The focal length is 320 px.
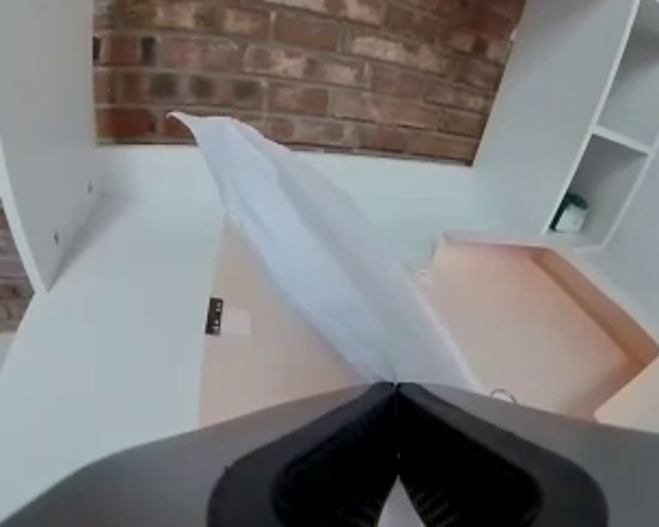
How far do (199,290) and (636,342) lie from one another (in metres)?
0.537

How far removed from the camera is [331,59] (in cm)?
50.8

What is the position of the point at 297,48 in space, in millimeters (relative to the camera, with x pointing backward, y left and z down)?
(-485, 67, -358)

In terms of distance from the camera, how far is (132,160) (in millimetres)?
467

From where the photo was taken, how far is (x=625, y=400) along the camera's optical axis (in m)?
0.213

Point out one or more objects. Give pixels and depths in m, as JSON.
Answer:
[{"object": "pink folder", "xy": [543, 331], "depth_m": 0.362}, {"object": "white tabletop", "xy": [124, 301], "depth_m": 0.333}]

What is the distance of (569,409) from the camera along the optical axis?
27.3 centimetres

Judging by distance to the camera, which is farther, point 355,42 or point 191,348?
point 355,42

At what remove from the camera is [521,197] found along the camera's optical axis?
0.509m

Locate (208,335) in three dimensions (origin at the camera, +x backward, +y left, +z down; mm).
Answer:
(-232, 86, 52)

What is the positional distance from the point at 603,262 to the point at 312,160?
2.089ft

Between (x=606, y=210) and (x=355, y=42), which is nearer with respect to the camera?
(x=355, y=42)

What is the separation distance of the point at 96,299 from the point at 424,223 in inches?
19.70

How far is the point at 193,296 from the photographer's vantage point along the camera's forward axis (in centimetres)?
35.4

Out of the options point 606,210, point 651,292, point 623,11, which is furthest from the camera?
point 606,210

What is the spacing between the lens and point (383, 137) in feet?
2.051

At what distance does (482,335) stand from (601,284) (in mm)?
207

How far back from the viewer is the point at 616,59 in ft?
0.962
